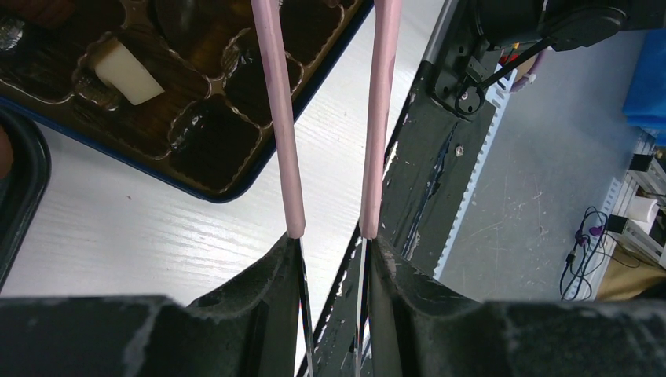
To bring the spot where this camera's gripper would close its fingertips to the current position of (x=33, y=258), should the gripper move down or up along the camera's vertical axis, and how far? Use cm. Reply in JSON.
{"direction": "down", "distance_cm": 1.9}

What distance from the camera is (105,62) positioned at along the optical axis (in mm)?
152

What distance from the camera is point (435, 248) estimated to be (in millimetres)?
356

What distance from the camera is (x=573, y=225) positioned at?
0.51 m

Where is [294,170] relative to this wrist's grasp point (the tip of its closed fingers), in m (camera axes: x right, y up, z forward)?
(-0.013, 0.025, -0.037)

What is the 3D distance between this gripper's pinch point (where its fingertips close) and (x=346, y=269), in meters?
0.16

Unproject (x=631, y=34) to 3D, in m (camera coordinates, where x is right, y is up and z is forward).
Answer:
(0.422, 0.224, 0.485)

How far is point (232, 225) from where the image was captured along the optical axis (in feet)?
0.79

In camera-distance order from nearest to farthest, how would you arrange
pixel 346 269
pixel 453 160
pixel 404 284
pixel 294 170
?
pixel 404 284
pixel 294 170
pixel 346 269
pixel 453 160

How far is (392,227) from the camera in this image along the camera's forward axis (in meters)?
0.32

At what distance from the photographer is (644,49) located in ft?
1.66

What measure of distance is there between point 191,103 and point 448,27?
24.2 centimetres

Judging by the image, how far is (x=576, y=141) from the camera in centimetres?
46.7

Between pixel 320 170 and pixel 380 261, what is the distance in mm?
174

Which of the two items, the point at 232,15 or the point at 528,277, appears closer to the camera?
the point at 232,15

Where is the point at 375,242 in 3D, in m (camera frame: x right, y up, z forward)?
(0.013, -0.018, 0.119)

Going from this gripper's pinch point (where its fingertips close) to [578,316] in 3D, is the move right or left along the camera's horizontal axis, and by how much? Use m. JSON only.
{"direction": "right", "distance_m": 0.026}

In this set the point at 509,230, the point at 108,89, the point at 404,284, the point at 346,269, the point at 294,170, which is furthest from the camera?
the point at 509,230

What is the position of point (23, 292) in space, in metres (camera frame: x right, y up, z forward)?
(-0.175, -0.057, 0.187)

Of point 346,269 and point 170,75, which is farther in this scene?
point 346,269

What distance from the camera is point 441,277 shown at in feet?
1.22

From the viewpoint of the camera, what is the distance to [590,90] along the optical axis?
0.46 metres

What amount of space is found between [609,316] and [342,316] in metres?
0.30

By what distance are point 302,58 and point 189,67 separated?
6.4 centimetres

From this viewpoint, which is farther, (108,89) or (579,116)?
(579,116)

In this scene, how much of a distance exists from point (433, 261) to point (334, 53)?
9.50 inches

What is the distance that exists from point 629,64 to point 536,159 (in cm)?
25.0
